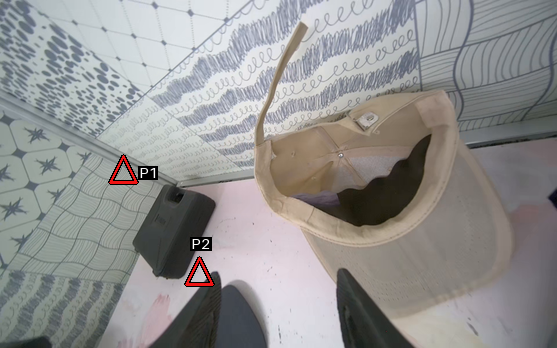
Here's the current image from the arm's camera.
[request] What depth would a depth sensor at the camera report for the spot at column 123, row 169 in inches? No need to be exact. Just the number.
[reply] 26
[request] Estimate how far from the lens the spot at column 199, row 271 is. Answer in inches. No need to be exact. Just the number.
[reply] 17
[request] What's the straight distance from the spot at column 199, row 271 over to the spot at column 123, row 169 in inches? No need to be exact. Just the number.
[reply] 19
